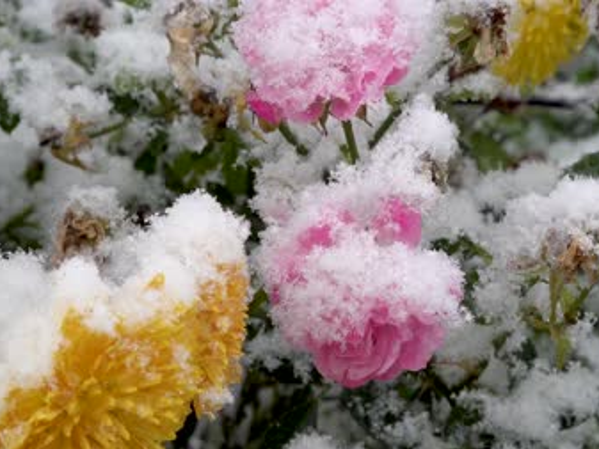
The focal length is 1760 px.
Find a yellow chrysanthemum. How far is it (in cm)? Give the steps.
Position in the image: (219, 338)
Endpoints: (207, 412), (230, 267)
Size in the image = √((230 - 207)² + (412 - 267)²) = 147 px
Actual size ≈ 4.4 cm
Distance from the camera = focal length × actual size / size in the image = 1760 × 4.4 / 147 = 52.7 cm
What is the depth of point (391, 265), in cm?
55.3
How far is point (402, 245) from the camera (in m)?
0.56
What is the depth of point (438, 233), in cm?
63.5
